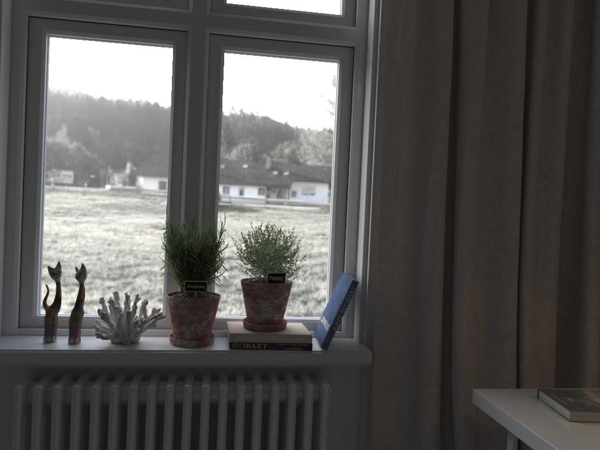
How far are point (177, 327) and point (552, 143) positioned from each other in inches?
48.3

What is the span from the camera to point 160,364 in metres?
1.44

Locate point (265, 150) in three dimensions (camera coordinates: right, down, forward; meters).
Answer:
(-0.11, -0.24, 1.68)

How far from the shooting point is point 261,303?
1509mm

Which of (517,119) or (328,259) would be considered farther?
(328,259)

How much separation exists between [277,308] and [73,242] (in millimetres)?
652

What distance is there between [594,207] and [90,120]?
152 cm

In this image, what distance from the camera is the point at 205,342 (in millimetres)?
1501

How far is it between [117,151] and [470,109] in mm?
1048

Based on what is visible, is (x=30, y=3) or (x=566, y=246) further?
(x=566, y=246)

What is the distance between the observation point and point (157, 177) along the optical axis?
1628mm

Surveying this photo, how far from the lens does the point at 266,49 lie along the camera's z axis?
64.7 inches

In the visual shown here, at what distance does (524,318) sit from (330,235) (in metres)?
0.63

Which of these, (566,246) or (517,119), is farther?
(566,246)

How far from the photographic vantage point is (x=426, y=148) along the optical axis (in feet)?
4.99

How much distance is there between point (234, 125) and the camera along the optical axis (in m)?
1.66

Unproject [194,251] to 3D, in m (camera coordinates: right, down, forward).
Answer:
(-0.30, 0.08, 1.50)

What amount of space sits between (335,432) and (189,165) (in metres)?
0.93

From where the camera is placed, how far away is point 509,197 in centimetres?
153

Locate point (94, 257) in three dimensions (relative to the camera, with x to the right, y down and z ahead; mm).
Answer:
(-626, 98, 1608)

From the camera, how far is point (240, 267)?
168 cm
